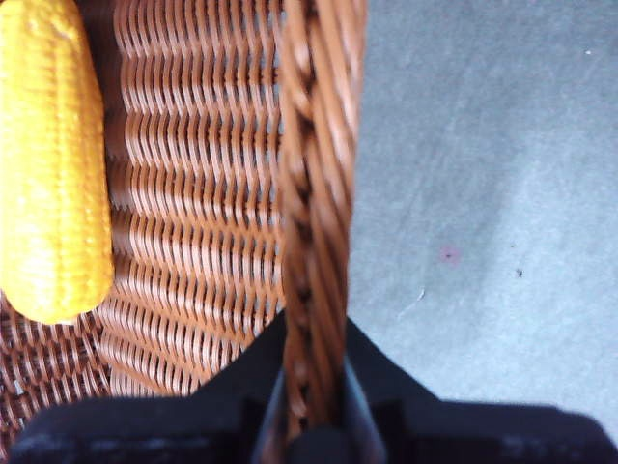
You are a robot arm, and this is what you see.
The range offset of the spot at pixel 26,396 beyond the spot at pixel 378,419 is 0.165 meters.
The range offset of the basket at 194,193 beyond the spot at pixel 299,326 is 0.091 meters.
The range offset of the spot at pixel 159,281 beyond the spot at pixel 279,333 is 0.094 meters.
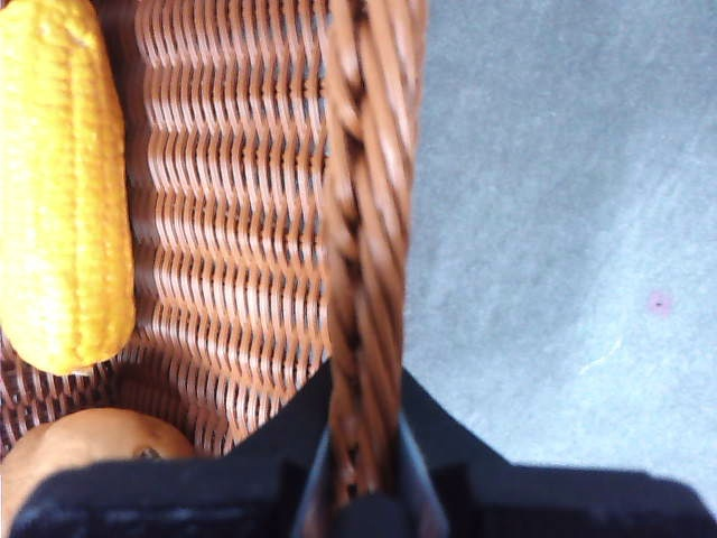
The range offset of the spot at pixel 683,424 beyond the spot at pixel 269,409 is 0.050 meters.
The range offset of the spot at pixel 490,183 beyond the corn cob at 62,185 is 0.047 meters.
